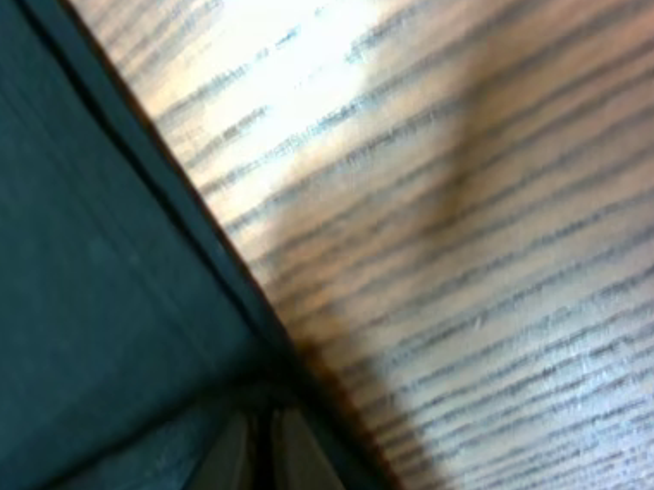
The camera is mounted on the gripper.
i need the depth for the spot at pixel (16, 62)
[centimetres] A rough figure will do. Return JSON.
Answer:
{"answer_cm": 11}
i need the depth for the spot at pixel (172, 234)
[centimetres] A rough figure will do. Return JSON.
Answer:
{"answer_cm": 12}
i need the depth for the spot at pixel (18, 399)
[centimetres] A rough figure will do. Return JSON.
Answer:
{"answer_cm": 14}
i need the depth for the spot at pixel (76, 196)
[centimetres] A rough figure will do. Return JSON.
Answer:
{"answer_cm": 12}
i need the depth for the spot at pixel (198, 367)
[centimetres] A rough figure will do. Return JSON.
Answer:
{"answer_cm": 13}
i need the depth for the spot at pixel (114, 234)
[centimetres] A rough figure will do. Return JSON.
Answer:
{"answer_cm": 12}
